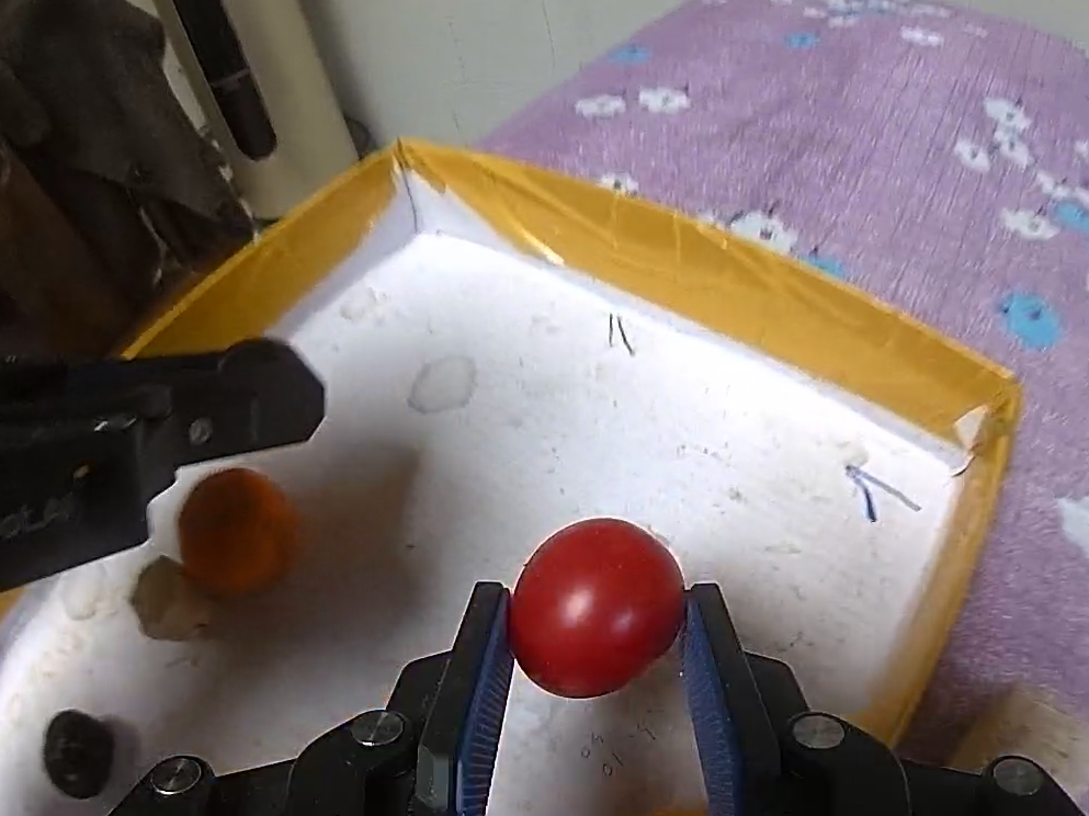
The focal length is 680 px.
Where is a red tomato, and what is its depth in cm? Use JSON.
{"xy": [597, 604], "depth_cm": 10.2}
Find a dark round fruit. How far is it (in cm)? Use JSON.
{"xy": [79, 743], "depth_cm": 13.1}
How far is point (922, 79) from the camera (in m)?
0.297
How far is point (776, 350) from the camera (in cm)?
19.1
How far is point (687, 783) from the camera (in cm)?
13.5
